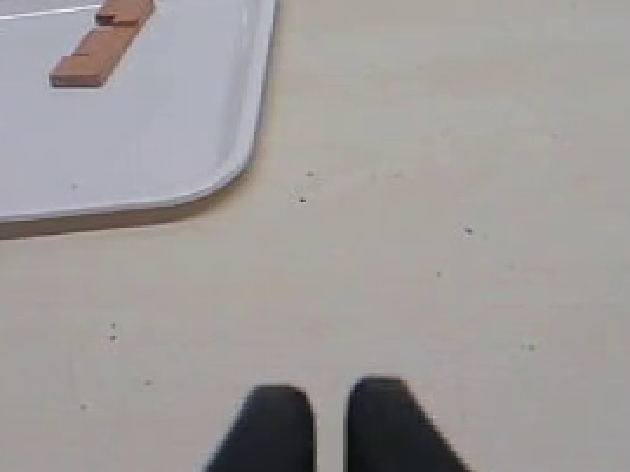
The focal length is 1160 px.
Question: What's the distance from my viewpoint to the tray near column 184, row 127?
Answer: 475 mm

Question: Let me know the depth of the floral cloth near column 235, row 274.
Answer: no floral cloth in view

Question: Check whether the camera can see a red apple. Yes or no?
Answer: no

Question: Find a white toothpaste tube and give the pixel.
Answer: not in this picture

